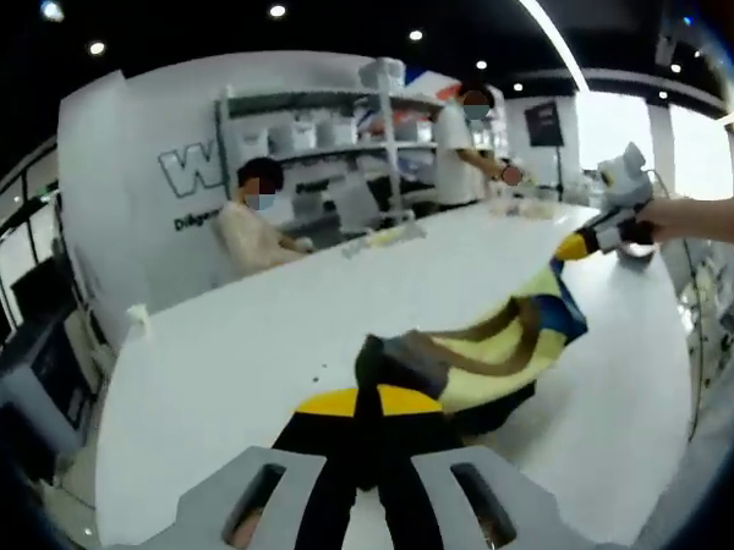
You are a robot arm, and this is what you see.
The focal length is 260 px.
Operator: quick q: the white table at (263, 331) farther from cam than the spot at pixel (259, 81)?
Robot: No.
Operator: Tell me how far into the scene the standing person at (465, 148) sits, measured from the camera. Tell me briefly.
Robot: Close to 4.4 feet.
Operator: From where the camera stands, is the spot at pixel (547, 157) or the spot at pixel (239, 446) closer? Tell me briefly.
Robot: The spot at pixel (239, 446) sits closer.
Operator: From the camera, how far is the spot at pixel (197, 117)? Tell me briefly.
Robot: Approximately 5.7 feet.
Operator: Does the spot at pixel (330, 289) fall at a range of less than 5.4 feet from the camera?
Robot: Yes.
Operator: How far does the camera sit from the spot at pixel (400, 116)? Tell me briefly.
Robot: 9.7 feet or so.
